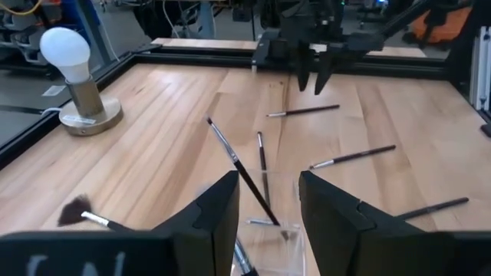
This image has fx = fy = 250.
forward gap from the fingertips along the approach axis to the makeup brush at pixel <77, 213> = 15 cm
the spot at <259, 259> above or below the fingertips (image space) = below
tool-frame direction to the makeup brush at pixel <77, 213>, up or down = down
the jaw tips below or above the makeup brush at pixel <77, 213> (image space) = above
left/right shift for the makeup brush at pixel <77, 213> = left by 21 cm
